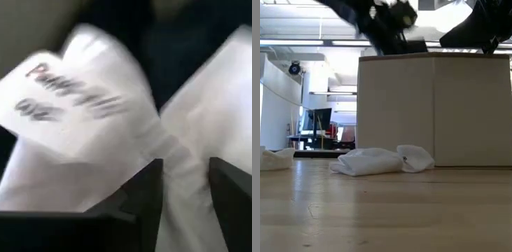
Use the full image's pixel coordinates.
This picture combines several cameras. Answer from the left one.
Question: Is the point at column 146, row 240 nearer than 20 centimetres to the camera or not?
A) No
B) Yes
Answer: B

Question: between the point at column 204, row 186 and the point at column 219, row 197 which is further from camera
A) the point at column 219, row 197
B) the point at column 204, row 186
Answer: B

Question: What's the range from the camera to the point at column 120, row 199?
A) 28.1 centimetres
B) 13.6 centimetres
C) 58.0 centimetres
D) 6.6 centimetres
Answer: D

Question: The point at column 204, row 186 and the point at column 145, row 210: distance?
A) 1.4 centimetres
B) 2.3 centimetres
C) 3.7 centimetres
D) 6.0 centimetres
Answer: D

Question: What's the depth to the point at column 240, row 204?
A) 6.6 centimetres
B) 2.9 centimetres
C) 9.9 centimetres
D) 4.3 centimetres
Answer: A

